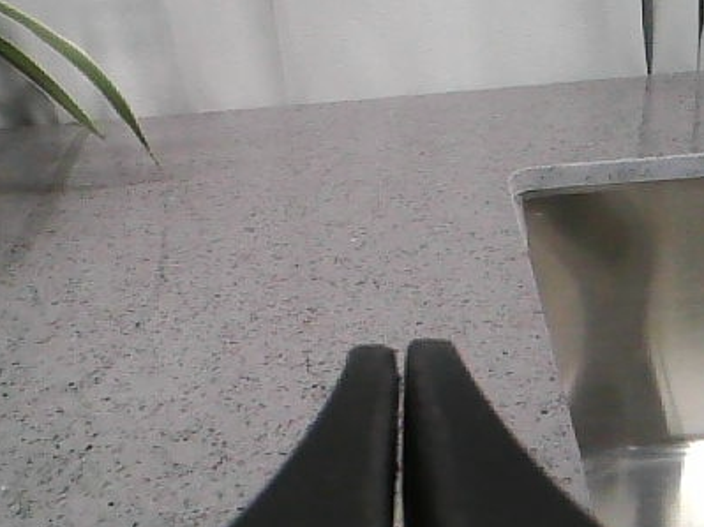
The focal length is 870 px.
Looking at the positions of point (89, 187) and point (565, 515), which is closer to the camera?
point (565, 515)

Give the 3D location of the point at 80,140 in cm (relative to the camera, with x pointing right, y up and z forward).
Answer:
(-20.2, 9.3, 65.6)

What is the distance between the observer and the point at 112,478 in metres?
0.30

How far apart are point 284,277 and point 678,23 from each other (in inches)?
15.43

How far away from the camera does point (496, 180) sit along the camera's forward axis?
49.5cm

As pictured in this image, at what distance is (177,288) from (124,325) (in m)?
0.03

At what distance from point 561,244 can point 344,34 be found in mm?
249

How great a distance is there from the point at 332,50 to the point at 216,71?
9.3cm

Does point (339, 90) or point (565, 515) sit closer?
point (565, 515)

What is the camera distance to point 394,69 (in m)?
0.66

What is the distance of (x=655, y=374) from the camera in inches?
21.68

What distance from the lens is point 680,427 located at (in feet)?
1.86

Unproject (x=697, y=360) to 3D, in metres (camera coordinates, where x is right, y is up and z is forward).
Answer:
(0.219, -0.061, 0.548)

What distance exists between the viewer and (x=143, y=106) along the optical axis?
2.289 ft

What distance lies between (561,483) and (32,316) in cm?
25.6

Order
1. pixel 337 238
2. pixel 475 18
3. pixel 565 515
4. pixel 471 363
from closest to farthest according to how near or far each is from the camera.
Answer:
pixel 565 515 → pixel 471 363 → pixel 337 238 → pixel 475 18

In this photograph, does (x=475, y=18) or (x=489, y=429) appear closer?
(x=489, y=429)

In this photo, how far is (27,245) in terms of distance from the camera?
0.49 m

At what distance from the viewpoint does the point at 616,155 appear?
50.7 cm

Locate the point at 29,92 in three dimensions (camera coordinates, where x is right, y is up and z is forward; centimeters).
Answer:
(-25.5, 13.6, 69.8)

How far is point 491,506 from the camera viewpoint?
0.263 ft

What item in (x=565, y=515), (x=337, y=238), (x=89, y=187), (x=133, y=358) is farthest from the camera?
(x=89, y=187)
